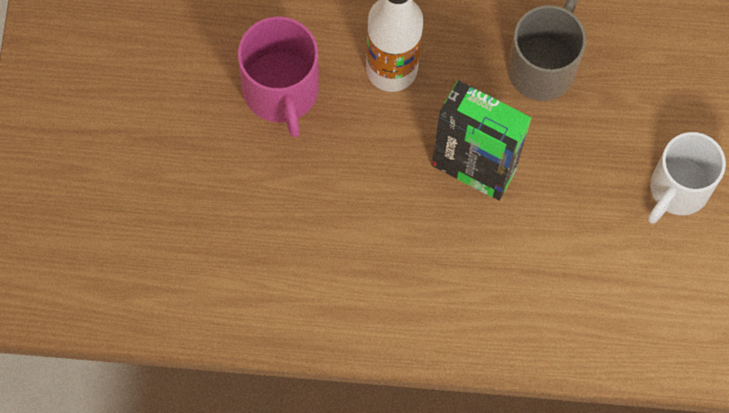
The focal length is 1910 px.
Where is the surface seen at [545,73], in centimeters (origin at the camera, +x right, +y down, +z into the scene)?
(20.1, -14.8, 212.0)

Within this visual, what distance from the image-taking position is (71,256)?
2133 millimetres

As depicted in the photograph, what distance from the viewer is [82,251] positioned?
213.5 cm

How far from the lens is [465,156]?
2.086m

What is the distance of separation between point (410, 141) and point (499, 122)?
0.202 meters

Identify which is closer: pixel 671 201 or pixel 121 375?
pixel 671 201

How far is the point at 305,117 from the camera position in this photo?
2.189 metres

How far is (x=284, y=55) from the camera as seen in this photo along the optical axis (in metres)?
2.207

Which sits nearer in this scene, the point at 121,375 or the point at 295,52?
the point at 295,52

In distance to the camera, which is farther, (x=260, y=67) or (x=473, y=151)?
(x=260, y=67)

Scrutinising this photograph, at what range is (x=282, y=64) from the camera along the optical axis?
7.230ft

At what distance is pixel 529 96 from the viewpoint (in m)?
2.197

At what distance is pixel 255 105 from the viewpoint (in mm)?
2159

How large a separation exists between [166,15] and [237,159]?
198 mm

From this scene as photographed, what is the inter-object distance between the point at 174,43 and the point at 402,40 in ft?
0.990

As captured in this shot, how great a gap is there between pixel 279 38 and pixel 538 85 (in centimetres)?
29.8

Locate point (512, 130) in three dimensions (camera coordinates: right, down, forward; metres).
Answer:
(0.155, -0.080, 1.999)

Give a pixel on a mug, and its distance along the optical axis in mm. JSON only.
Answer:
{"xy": [546, 52], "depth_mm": 2214}
